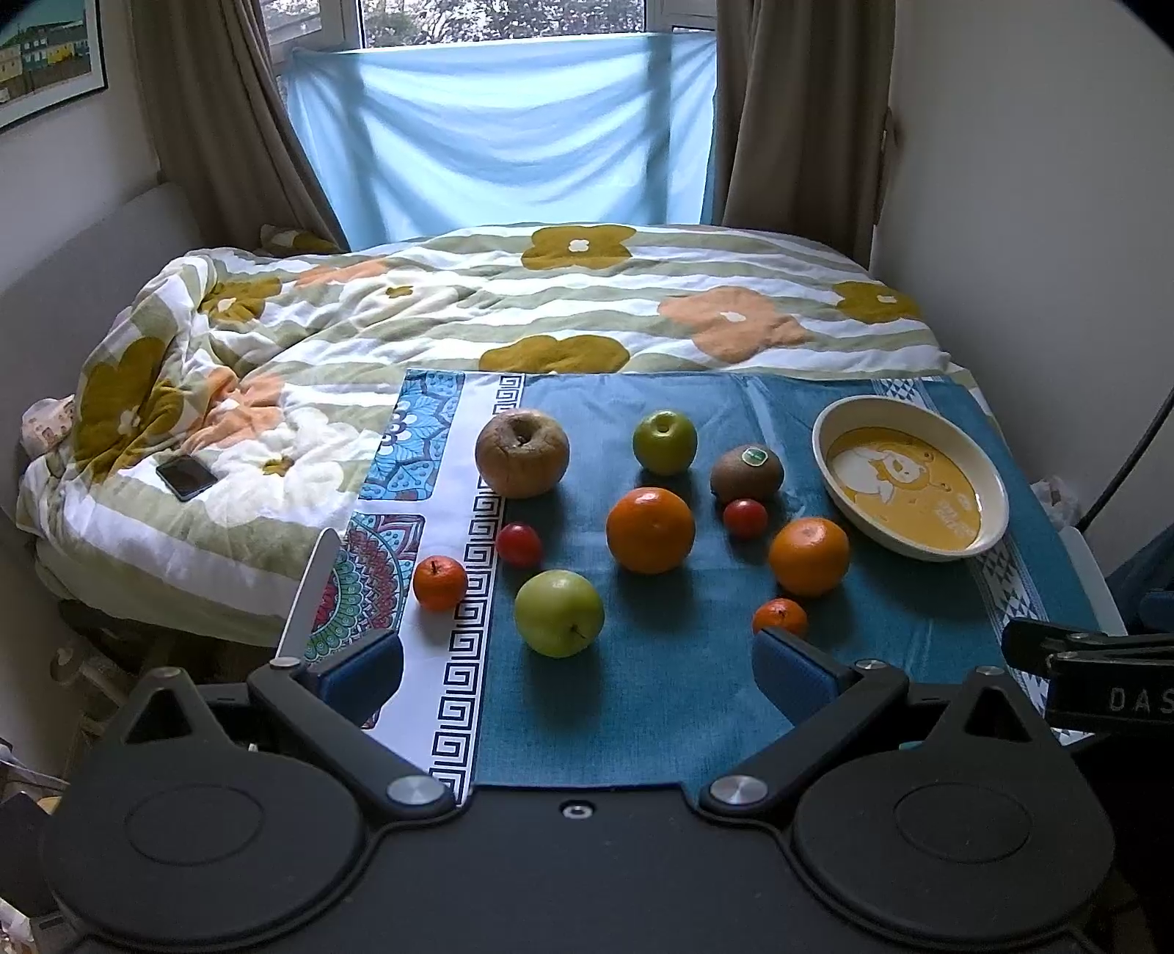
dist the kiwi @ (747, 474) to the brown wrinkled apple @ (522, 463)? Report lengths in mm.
~174 mm

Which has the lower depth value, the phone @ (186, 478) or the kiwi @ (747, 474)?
the kiwi

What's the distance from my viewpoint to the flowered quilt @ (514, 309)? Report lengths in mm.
~1070 mm

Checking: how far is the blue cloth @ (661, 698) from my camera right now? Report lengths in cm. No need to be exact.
~33 cm

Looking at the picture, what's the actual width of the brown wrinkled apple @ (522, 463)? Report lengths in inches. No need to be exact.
~3 in

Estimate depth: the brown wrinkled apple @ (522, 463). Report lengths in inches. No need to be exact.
~16 in

